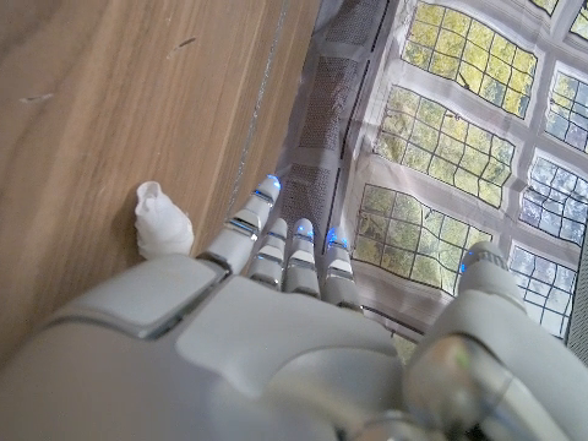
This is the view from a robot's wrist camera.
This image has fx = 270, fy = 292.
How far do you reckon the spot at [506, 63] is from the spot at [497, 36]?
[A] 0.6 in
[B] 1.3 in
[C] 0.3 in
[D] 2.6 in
[D] 2.6 in
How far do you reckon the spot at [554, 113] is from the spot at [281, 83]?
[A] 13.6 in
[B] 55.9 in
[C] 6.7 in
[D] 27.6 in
[D] 27.6 in
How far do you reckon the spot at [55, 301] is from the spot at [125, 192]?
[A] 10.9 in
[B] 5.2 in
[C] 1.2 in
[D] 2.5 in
[D] 2.5 in
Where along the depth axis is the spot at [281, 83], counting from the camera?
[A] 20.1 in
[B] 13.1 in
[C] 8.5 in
[A] 20.1 in
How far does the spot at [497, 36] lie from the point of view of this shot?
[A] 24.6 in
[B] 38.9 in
[A] 24.6 in
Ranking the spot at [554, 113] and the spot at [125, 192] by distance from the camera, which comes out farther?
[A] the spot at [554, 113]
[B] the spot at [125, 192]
[A] the spot at [554, 113]
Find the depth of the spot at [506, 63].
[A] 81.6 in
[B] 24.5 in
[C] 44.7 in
[B] 24.5 in
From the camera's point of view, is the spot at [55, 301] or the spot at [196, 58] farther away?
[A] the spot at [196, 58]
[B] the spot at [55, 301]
[A] the spot at [196, 58]
